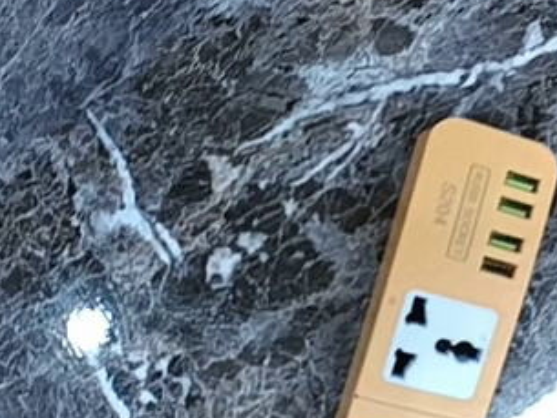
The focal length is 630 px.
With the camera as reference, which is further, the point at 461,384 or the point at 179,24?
the point at 179,24

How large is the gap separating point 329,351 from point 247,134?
0.09 meters

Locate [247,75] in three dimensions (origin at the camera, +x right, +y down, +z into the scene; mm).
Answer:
(-13, -52, 243)

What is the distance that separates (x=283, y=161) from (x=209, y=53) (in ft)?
0.17

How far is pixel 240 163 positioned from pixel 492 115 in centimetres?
10.1

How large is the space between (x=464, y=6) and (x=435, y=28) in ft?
0.05

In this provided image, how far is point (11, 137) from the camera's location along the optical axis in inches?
9.82

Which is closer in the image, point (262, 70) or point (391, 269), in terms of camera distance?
point (391, 269)

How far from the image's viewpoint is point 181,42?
0.802 ft

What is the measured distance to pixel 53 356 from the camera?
0.818 ft

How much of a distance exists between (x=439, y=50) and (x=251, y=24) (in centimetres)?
7.5

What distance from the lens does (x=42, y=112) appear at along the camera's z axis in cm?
24.8

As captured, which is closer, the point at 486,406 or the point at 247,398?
the point at 486,406

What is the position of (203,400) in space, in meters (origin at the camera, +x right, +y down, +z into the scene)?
(-0.031, 0.077, 0.246)

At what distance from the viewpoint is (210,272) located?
245 millimetres

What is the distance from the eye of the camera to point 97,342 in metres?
0.25

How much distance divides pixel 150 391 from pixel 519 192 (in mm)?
163

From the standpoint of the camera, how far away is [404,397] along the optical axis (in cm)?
21.0

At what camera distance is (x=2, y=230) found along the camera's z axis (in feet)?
0.82

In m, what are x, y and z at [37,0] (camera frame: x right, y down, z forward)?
(-0.105, -0.089, 0.248)

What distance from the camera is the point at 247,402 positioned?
0.802ft
